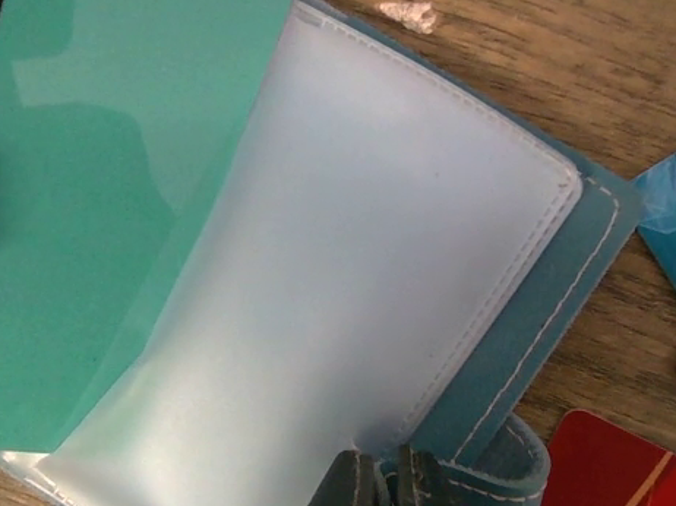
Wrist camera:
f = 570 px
the teal-blue soft card holder seen at [594, 240] left or right of hand: Right
the teal plastic credit card seen at [72, 179] axial distance ahead of gripper: 0.6 cm
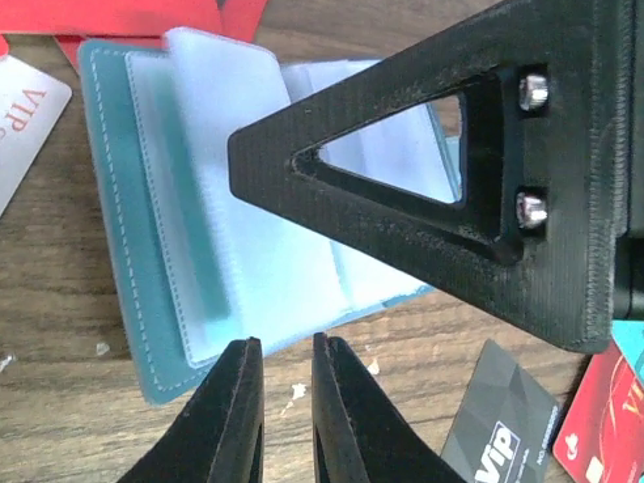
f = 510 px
the card holder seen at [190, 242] left or right of hand: Left
the black card axial distance ahead of gripper: 7.6 cm
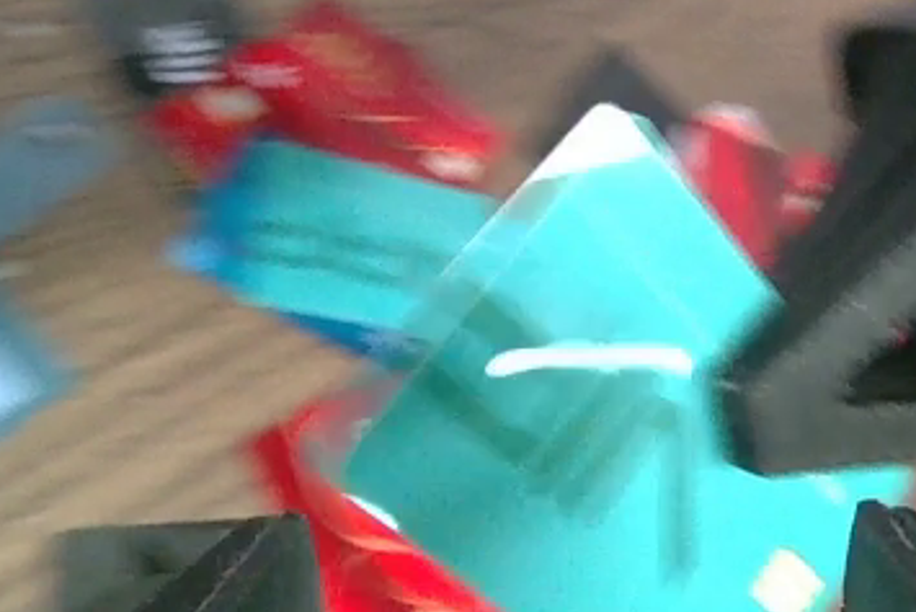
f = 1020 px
the teal card seen at [568, 455] axial distance ahead of gripper: 2.6 cm
